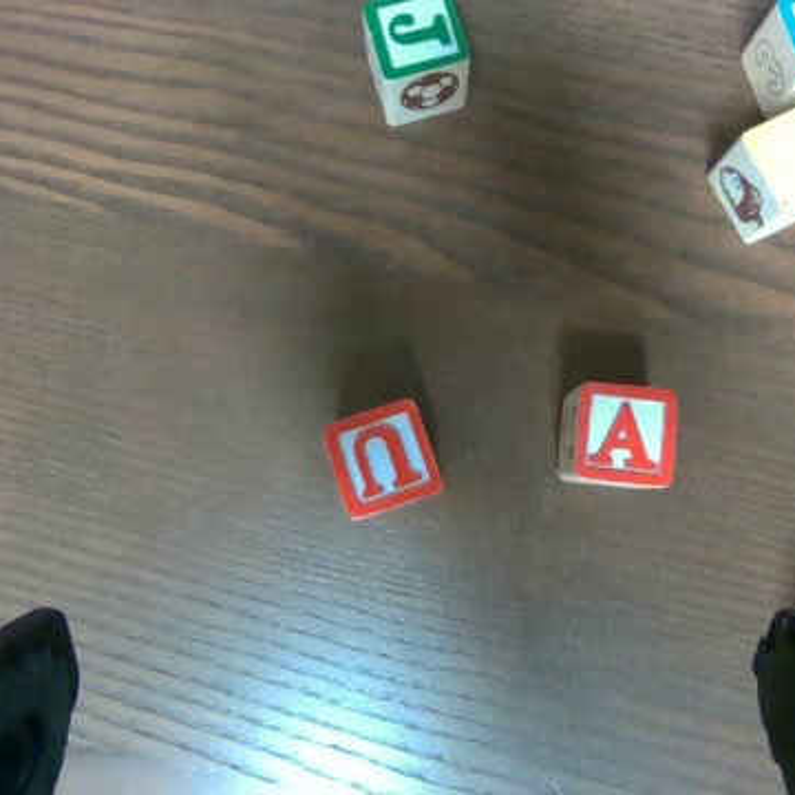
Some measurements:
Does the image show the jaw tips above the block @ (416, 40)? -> No.
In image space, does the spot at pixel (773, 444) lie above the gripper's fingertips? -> Yes.
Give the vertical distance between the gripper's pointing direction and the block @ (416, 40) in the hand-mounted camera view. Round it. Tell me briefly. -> 0.07 m up in the wrist view.
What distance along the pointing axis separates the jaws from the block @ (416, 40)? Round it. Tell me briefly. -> About 0.19 m.
